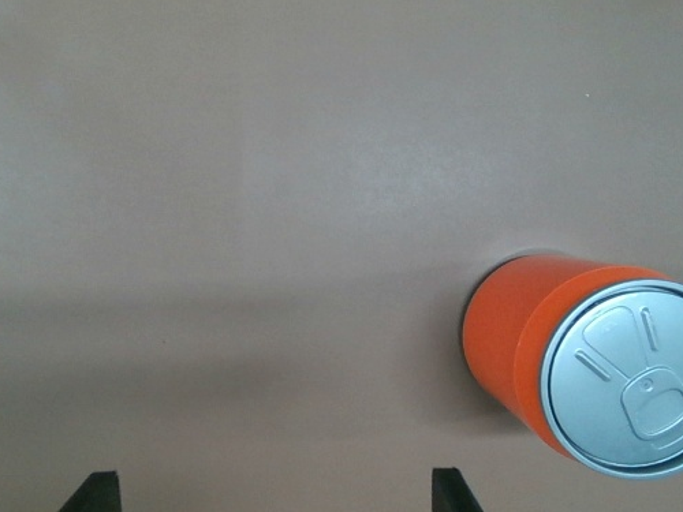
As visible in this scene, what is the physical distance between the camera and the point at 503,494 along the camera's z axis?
2.120 ft

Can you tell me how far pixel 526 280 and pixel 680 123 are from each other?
0.28m

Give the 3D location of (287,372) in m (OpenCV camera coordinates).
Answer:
(-0.065, 0.139, 0.622)

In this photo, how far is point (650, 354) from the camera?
438 millimetres

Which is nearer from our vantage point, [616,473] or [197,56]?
[616,473]

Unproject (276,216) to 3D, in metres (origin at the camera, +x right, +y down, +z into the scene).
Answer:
(-0.075, -0.045, 0.605)

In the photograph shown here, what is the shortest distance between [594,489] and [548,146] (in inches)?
16.52

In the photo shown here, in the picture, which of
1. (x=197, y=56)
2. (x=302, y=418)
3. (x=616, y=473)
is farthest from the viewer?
(x=302, y=418)

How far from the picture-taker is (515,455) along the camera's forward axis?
2.109 ft

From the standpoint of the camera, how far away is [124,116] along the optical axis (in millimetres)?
589

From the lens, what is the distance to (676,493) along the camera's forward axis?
65.3cm

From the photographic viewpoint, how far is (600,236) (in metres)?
0.62

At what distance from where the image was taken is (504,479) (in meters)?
0.65

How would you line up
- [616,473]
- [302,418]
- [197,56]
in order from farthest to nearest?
[302,418] → [197,56] → [616,473]

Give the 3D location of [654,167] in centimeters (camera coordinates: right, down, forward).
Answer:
(35.3, -9.9, 61.9)

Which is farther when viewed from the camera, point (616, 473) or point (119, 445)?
point (119, 445)

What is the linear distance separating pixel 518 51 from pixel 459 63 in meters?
0.07

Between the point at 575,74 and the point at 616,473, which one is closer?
the point at 616,473

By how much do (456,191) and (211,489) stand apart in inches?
18.27

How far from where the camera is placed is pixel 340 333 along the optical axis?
0.62 m

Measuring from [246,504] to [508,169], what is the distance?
508 mm

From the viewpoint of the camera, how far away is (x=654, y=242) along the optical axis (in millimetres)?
625

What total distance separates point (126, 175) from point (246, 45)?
7.79 inches
